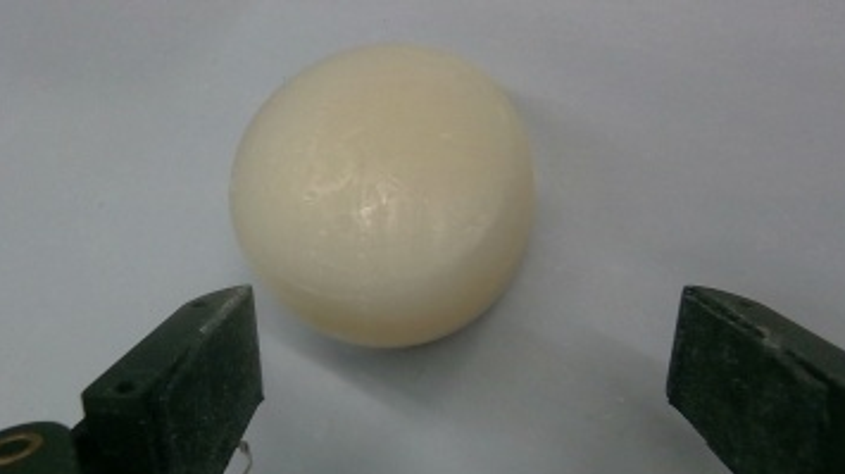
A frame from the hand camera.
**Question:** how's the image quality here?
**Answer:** a bit soft and grainy

**Question:** Tell me how far into the scene the soap at (384, 194) sits, measured from the camera. In inches, please.
**Answer:** 4.0

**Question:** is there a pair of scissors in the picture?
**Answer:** no, there aren't any scissors in view.

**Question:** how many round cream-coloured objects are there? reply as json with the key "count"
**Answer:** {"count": 1}

